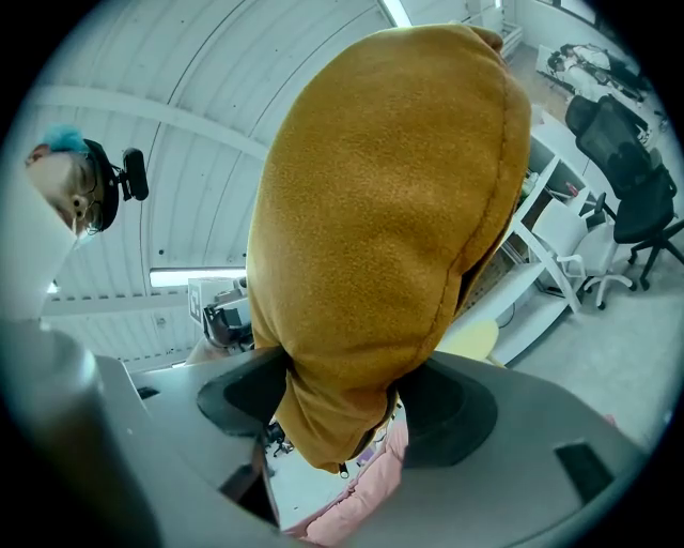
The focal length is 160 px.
Camera distance of the point at 199,209 in meters?
1.28 meters
Camera distance of the point at 257,181 in meters?
1.49 meters
Camera distance of the point at 226,162 in meters?
1.14 meters
Camera distance of the point at 210,189 in meters?
1.23 meters
Camera distance of the point at 263,137 in meters?
1.18 meters
Camera distance of the point at 206,212 in meters?
1.36 meters
